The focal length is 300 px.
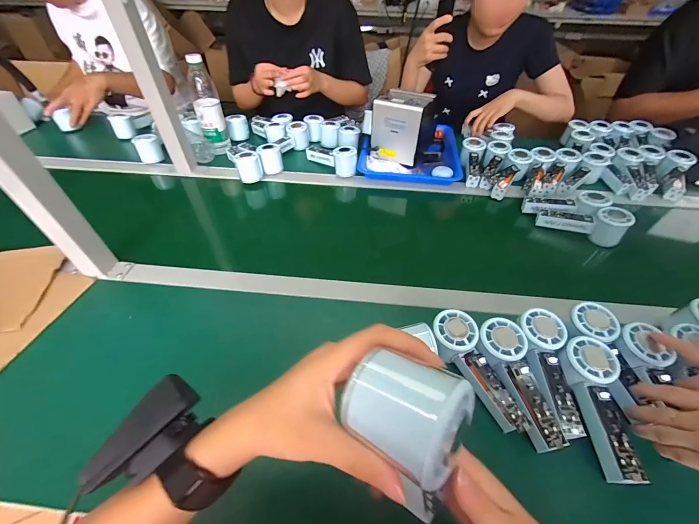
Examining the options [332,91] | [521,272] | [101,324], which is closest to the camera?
[101,324]

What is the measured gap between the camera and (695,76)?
3.082 feet

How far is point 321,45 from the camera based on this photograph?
93.5cm

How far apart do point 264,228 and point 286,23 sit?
629mm

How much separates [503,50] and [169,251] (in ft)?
3.867

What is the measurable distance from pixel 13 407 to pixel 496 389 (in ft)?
2.001

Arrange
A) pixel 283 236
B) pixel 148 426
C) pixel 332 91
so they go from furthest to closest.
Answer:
pixel 283 236 → pixel 332 91 → pixel 148 426

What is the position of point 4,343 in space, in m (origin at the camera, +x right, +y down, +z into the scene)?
(-0.495, 0.117, 0.437)

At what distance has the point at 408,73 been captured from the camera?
87.2 centimetres

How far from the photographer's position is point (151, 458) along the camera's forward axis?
0.193 meters

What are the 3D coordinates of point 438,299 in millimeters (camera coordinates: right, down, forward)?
(152, 63, 517)

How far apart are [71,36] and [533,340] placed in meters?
1.743

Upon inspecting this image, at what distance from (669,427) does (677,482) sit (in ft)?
0.418

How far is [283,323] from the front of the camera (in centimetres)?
53.6

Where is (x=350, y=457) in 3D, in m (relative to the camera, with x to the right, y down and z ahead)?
(0.001, 0.111, 0.174)

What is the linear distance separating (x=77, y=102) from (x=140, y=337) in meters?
0.846

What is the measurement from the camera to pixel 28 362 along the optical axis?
42.4 centimetres

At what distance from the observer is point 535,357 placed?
39.6cm

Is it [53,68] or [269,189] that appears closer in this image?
[269,189]

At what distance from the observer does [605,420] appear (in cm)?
35.2

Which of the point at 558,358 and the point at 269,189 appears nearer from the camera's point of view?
the point at 558,358

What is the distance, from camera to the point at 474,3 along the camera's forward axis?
2.636 feet

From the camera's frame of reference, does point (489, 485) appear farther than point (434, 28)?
No
